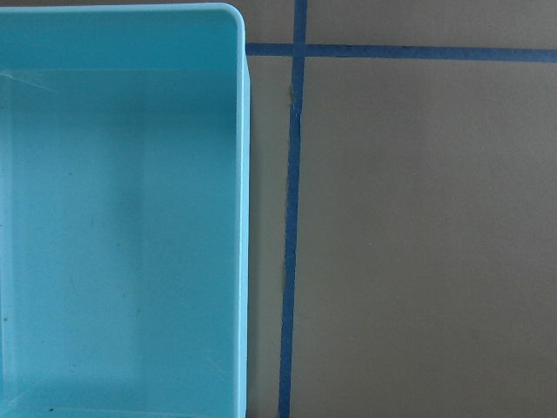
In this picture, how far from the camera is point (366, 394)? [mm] 356mm
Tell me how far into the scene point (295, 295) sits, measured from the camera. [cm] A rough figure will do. 35cm
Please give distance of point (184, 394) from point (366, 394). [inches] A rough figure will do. 6in
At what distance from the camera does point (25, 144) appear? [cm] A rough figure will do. 35cm
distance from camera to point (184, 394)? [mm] 360mm
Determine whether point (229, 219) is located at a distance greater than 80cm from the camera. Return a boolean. false
